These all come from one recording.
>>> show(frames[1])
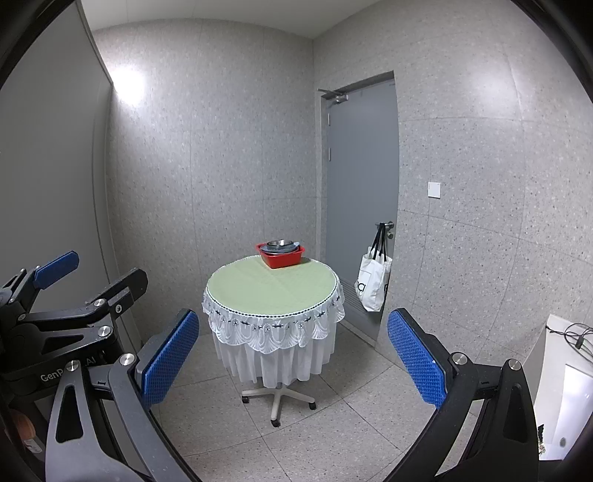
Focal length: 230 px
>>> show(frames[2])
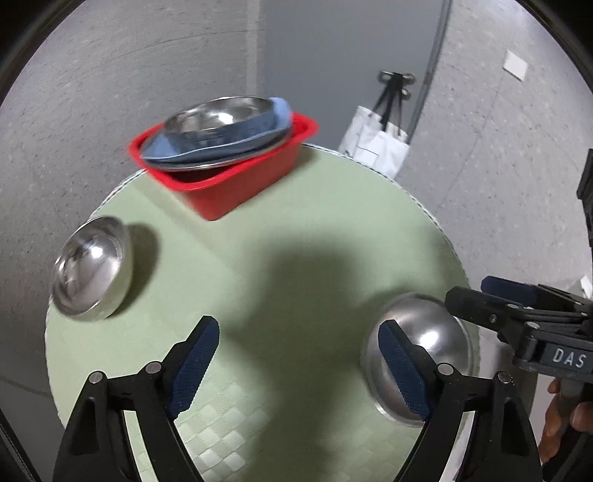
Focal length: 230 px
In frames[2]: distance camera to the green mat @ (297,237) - 0.28 m.
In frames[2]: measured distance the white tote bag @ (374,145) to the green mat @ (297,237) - 0.83 m.
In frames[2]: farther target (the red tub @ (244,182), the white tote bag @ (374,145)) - The white tote bag.
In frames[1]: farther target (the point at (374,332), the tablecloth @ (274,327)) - The point at (374,332).
